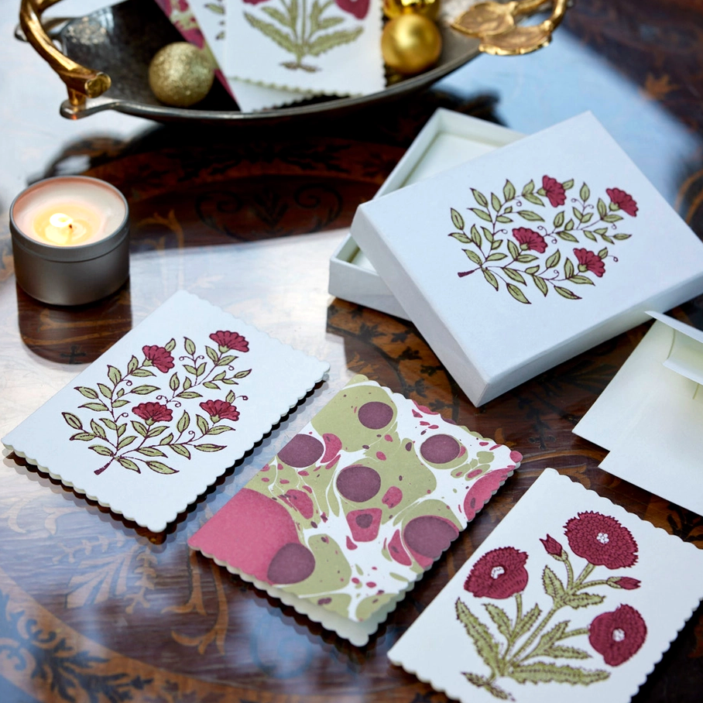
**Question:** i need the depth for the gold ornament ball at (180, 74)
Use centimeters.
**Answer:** 72.2 cm.

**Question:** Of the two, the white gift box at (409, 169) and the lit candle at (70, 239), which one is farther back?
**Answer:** That would be the white gift box.

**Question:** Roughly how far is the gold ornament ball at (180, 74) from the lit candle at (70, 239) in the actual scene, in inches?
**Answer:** Around 5.6 in, point to point.

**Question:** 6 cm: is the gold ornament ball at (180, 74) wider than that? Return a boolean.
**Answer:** False

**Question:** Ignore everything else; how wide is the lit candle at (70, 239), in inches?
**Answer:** It measures about 2.6 in.

